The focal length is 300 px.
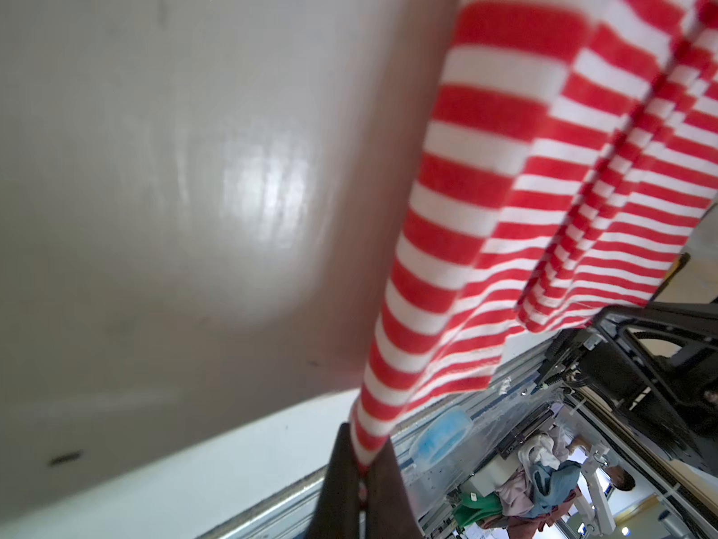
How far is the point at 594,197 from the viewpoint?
0.312 feet

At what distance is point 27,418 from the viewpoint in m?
0.055

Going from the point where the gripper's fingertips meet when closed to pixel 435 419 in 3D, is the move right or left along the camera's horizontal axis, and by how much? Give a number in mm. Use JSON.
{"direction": "right", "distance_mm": 52}

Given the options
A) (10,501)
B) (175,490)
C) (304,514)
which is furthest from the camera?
(304,514)

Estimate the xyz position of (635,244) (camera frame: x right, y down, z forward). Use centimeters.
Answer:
(13.5, -1.1, 14.3)

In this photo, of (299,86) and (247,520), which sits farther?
(247,520)

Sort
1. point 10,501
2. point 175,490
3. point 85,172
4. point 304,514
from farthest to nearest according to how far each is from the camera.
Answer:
point 304,514 > point 175,490 > point 10,501 > point 85,172

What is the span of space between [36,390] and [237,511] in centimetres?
10.4

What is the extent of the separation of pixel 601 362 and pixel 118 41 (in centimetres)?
47.4

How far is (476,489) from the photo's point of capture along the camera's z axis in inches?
26.81

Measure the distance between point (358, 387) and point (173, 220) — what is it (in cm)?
9.4

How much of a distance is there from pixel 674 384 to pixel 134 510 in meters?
0.269

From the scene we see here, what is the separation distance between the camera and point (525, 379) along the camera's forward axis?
339 millimetres

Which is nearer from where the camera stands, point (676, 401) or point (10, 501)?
point (10, 501)

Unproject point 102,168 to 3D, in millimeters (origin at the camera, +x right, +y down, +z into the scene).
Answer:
(-33, -12, 40)

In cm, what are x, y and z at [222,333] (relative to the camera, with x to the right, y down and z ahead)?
(-3.0, 1.3, 6.8)

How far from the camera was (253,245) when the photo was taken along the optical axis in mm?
58

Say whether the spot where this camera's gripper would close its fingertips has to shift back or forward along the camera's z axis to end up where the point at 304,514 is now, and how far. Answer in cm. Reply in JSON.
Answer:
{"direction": "forward", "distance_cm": 7.3}

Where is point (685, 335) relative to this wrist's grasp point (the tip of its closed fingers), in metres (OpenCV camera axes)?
(0.191, -0.014, 0.078)

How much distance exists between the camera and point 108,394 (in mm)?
61

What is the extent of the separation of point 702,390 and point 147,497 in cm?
27.2

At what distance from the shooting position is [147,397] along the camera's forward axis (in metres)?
0.067

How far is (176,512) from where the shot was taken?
0.101 meters

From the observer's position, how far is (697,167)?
11.8 cm

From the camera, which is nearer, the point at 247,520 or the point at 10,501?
the point at 10,501

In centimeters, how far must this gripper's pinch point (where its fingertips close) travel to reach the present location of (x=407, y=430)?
10.2

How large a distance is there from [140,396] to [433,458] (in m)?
0.207
